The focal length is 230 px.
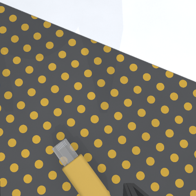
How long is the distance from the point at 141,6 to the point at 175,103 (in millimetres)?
83

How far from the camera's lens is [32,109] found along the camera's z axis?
6.73 inches

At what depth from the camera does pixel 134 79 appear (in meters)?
0.181

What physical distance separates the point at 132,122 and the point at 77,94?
0.046m

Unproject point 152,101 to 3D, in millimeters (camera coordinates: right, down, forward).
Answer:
(41, 2, 179)

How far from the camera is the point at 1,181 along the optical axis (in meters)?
0.161

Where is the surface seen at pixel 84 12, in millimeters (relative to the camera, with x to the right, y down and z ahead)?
(-11, -69, 186)

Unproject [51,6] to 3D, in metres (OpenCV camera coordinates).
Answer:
(-0.037, -0.074, 0.185)

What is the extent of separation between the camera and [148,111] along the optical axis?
0.581 ft

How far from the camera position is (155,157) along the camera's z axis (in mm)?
172

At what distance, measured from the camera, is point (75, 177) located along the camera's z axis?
15.2 cm

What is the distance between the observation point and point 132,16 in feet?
0.619

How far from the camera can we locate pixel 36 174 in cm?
16.3

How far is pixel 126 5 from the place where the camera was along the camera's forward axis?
7.48 inches
